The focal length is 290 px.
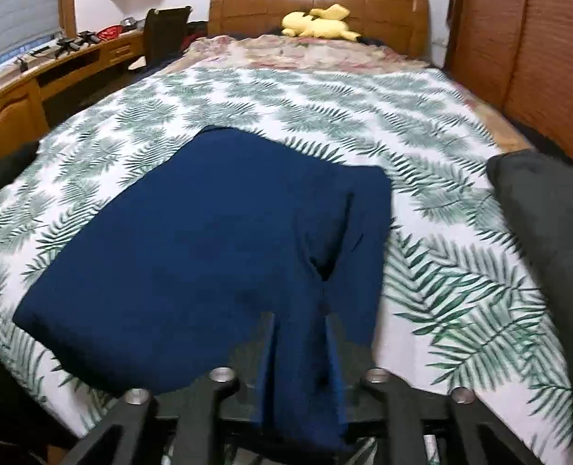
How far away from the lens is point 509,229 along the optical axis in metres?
0.256

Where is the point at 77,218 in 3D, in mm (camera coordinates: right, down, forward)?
(-250, -20, 275)

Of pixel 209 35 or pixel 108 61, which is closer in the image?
pixel 108 61

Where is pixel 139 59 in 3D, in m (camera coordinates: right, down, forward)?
(-0.959, -1.127, 1.419)

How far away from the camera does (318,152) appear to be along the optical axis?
37.5 centimetres

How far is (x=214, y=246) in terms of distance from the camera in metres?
0.164

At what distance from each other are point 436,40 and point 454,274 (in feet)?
6.382

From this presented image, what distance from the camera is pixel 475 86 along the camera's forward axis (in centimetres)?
97.9

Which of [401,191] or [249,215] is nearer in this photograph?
[249,215]

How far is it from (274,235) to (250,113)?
414 mm

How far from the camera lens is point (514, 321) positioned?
0.169 m

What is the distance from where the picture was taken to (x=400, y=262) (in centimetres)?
22.5

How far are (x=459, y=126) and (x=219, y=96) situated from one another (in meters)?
0.534

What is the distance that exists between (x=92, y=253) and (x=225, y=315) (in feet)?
0.357

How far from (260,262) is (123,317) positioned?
0.081 m

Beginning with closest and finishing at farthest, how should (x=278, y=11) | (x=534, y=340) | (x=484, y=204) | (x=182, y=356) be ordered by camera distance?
(x=182, y=356) → (x=534, y=340) → (x=484, y=204) → (x=278, y=11)

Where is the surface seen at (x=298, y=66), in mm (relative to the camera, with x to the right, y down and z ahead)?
(39, -636, 964)

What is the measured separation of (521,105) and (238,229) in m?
1.031

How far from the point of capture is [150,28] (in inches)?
39.69

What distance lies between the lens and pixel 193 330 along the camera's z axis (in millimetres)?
125

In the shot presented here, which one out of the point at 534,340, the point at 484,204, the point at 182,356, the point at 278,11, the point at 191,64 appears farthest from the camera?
the point at 278,11

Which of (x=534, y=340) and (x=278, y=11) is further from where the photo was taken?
(x=278, y=11)

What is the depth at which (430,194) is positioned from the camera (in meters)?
0.305
